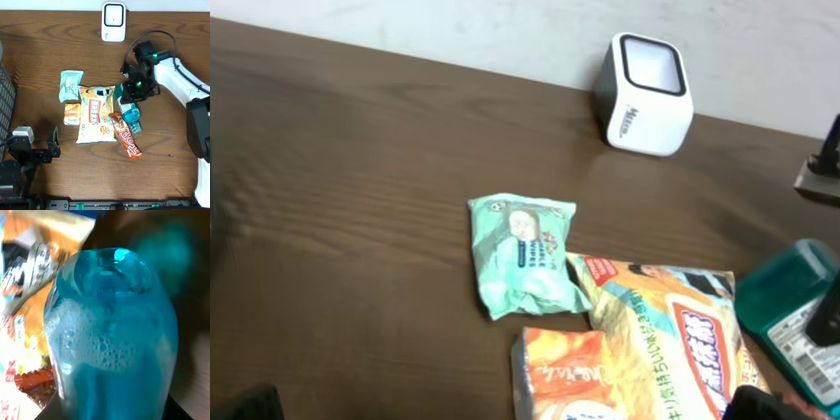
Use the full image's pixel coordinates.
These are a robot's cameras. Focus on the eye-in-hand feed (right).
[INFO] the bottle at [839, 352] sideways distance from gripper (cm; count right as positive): +21.3
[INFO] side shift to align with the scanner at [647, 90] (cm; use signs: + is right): +14.7
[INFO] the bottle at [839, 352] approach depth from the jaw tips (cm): 15.8
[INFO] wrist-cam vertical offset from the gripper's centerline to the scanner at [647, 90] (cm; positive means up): +1.1
